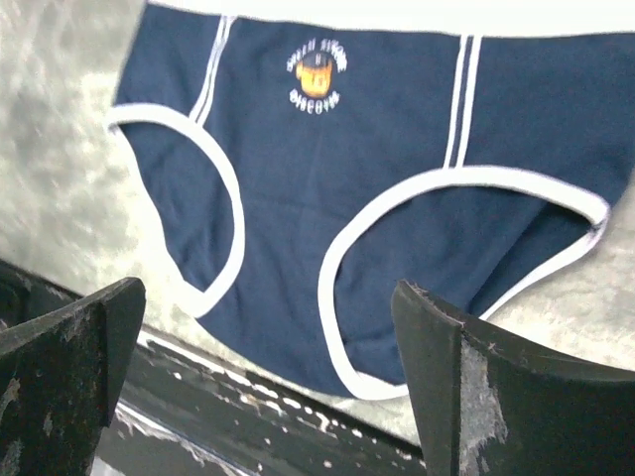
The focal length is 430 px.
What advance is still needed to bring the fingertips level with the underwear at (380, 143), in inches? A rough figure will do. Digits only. 4
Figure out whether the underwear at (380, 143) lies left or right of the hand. right
